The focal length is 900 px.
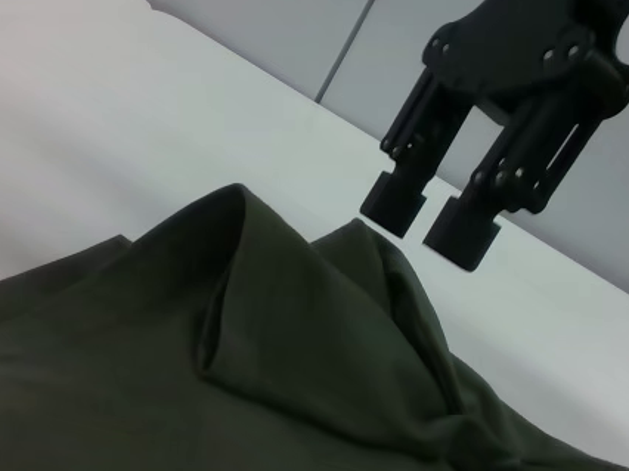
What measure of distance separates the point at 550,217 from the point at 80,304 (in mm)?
583

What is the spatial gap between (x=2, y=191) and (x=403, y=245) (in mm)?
303

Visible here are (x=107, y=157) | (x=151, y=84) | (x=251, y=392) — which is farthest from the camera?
(x=151, y=84)

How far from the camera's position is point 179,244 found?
14.15 inches

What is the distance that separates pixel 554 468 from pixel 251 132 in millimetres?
418

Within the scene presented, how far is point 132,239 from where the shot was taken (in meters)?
0.48

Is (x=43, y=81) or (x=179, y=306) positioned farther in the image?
(x=43, y=81)

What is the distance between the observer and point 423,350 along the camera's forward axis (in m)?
0.38

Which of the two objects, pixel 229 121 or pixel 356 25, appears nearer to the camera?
pixel 229 121

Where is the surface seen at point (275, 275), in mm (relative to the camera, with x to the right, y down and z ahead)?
(-15, 15, 334)

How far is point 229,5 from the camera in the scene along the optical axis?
2.895 feet

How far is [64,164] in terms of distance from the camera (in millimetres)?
512

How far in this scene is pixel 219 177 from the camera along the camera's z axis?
603 millimetres

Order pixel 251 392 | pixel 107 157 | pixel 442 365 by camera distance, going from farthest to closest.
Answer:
pixel 107 157 → pixel 442 365 → pixel 251 392

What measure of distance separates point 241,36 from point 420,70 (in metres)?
0.18

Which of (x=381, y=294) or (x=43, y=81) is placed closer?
(x=381, y=294)

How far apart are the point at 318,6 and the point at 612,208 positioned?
1.089ft

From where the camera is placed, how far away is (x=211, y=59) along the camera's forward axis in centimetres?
82.9

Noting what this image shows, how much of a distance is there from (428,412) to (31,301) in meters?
0.17

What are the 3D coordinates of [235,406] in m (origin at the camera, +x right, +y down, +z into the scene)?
(-0.028, 0.060, 0.316)

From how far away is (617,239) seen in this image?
2.723ft

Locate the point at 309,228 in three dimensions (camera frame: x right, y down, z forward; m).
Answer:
(-0.003, -0.005, 0.605)

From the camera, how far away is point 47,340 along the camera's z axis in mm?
334
